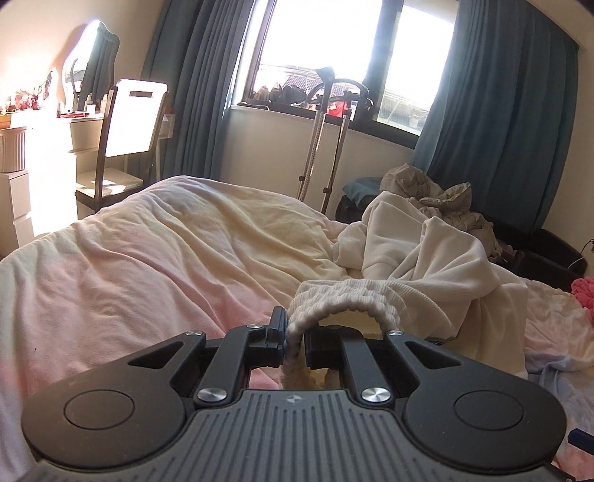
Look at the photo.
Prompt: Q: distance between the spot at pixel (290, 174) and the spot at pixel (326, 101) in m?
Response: Approx. 0.6 m.

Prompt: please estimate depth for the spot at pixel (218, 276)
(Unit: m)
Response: Approx. 0.3 m.

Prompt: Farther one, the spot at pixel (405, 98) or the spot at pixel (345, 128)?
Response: The spot at pixel (405, 98).

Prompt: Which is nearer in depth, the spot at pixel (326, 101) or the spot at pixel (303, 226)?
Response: The spot at pixel (303, 226).

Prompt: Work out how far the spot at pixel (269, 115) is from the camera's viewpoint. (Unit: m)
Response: Approx. 1.6 m.

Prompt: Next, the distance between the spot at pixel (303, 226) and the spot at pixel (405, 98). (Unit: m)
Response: Approx. 1.6 m.

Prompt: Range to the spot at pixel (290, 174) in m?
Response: Approx. 1.7 m.

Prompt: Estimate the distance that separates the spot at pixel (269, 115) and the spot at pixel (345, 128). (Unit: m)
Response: Approx. 0.6 m.

